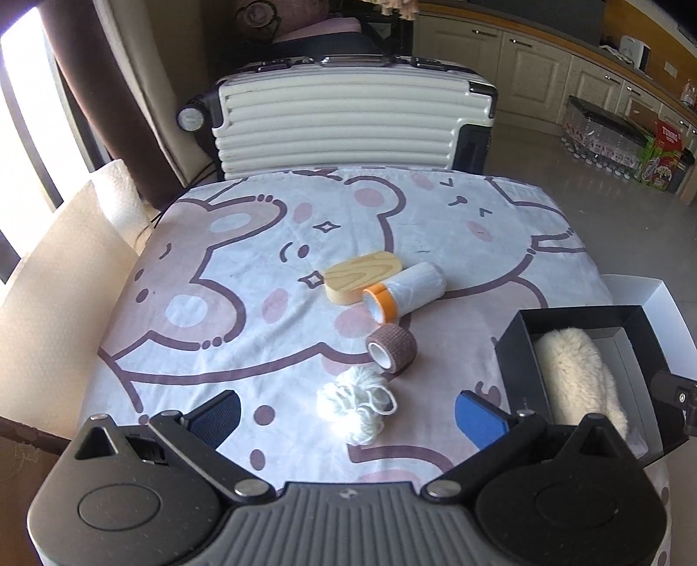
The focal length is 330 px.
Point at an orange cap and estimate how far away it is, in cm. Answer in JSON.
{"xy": [381, 299], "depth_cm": 31.9}
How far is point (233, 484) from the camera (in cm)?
6.1
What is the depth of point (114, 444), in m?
0.069
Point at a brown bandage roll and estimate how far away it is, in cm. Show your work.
Location: (390, 346)
Opposite edges: (378, 328), (407, 365)
Size in pixels = sqrt((407 - 378)^2 + (365 - 328)^2) = 47 px
Actual size: about 4.4 cm
Depth = focal length * actual size / size in pixels = 330 * 4.4 / 47 = 30.9 cm
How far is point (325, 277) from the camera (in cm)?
36.2
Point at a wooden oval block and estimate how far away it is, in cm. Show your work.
Location: (347, 277)
Opposite edges: (325, 291), (401, 262)
Size in pixels = sqrt((401 - 325)^2 + (291 - 262)^2) = 81 px
Actual size: about 9.4 cm
Depth = focal length * actual size / size in pixels = 330 * 9.4 / 81 = 38.3 cm
